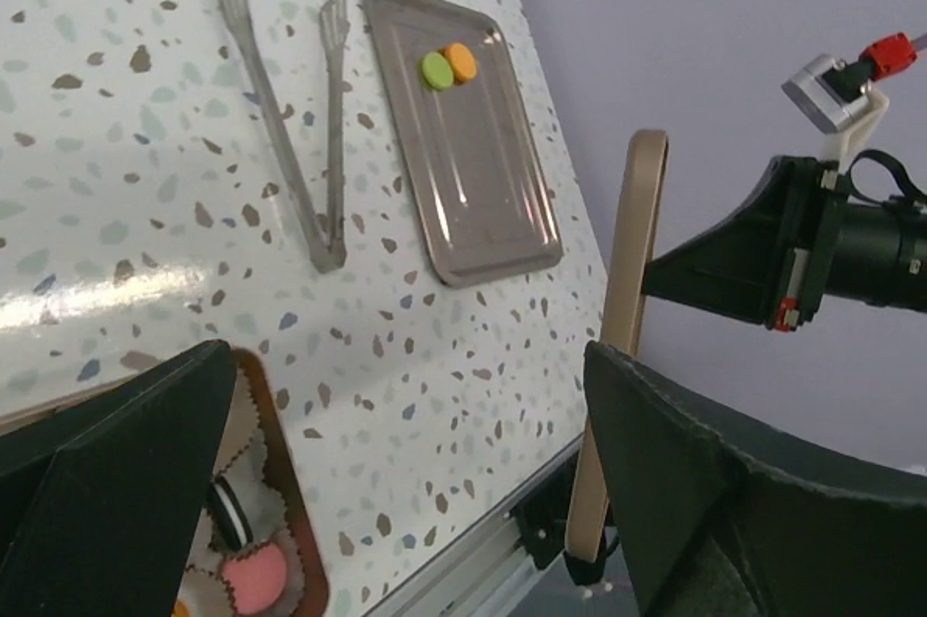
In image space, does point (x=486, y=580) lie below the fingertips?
Yes.
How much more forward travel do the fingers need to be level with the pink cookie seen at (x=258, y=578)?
0.8 in.
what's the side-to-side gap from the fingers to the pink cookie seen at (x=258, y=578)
Left 4.3 in.
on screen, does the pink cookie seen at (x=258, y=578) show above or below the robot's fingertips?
Below.
